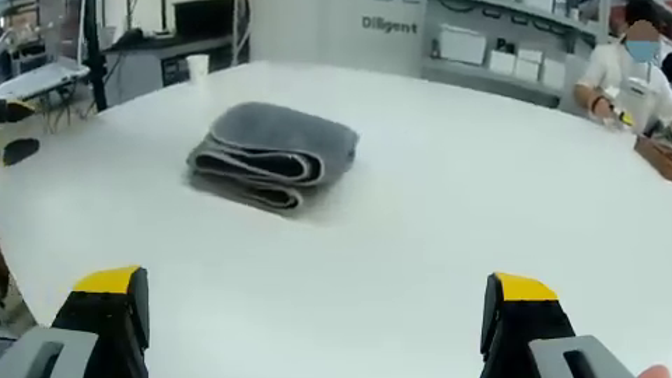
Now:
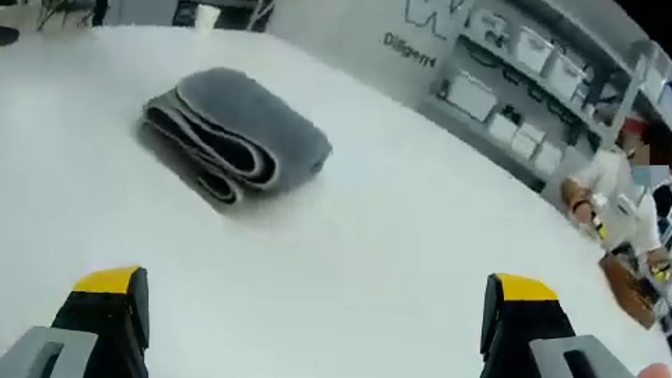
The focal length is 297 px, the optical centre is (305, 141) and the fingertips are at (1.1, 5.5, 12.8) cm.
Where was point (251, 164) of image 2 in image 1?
[300, 168]
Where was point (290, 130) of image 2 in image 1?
[319, 132]
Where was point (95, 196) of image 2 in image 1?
[179, 243]
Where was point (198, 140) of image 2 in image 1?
[247, 167]
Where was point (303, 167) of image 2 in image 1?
[341, 158]
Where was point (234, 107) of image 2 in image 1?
[265, 130]
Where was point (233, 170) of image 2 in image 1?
[286, 179]
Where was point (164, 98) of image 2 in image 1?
[204, 145]
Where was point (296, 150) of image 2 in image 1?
[330, 146]
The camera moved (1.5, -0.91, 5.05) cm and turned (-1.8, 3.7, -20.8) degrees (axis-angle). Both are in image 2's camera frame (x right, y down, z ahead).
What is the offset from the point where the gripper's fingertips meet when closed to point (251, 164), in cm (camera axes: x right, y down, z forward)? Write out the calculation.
Same point in image 1: (300, 168)
Lens distortion: small
With the camera's turn undone = (300, 168) rotated by (1.8, -3.7, 20.8) degrees = (274, 152)
Disparity in x = 274 - 251 = 23 px
Pixels from centre = 274 - 305 = -31 px
Depth = (focal length × move right - pixels from centre × move ahead) / disparity = (297 × 1.5 - (-31) × 5.05) / 23 = (445.5 - (-156.55)) / 23 = 602.05 / 23 = 26.2 cm
Right of the camera ≈ -4.9 cm
Down from the camera ≈ 2.1 cm
From the fingertips = (right, down, depth) - fingertips = (-4.9, 2.1, 26.2) - (1.1, 5.5, 12.8) = (-6.0, -3.4, 13.4) cm
Between the fingers? no
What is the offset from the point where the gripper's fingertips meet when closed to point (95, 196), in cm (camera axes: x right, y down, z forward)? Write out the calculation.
Same point in image 1: (179, 243)
Lens distortion: too large to triangulate
Depth ≈ 21.3 cm
Right of the camera ≈ -18.7 cm
Down from the camera ≈ 5.0 cm
From the fingertips = (right, down, depth) - fingertips = (-18.7, 5.0, 21.3) - (1.1, 5.5, 12.8) = (-19.8, -0.5, 8.5) cm
Between the fingers? no
